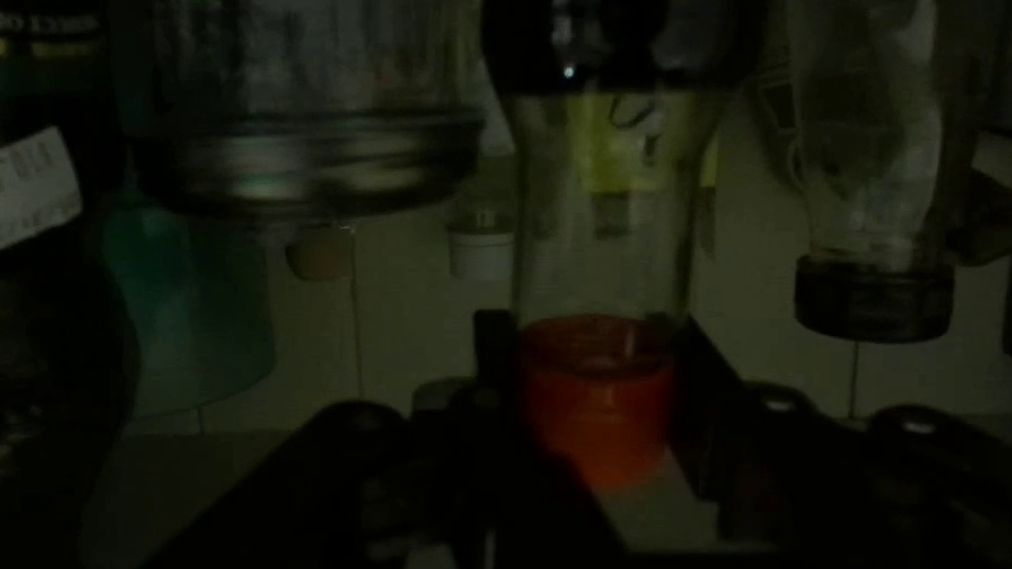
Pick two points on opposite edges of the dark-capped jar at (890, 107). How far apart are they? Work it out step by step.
True size ≈ 4.9 cm
Edge pixels: (795, 99), (984, 116)
Size in the image = √((984 - 795)² + (116 - 99)²) = 190 px
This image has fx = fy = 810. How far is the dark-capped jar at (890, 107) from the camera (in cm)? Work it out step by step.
Distance from the camera = focal length · true size / size in the image = 810 · 4.9 / 190 = 20.9 cm
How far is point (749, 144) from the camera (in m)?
0.371
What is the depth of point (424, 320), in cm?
39.7
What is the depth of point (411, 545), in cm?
12.2
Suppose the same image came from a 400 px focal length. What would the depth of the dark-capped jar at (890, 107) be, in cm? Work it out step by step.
Distance from the camera = focal length · true size / size in the image = 400 · 4.9 / 190 = 10.3 cm
